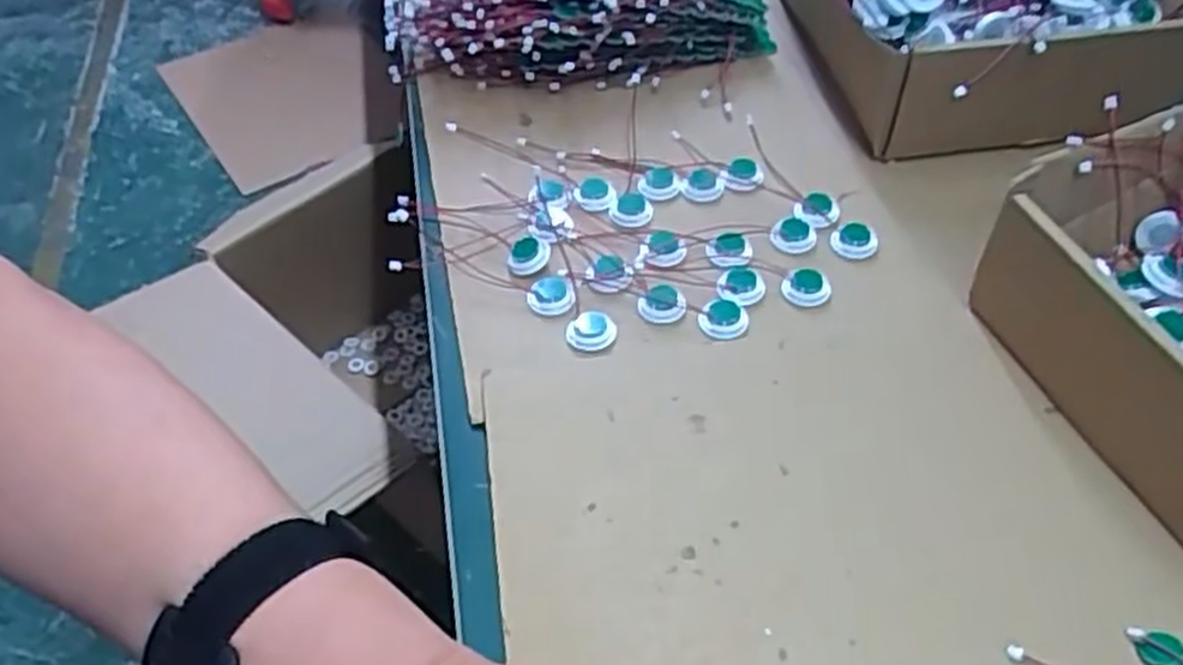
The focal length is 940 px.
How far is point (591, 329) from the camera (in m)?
0.434
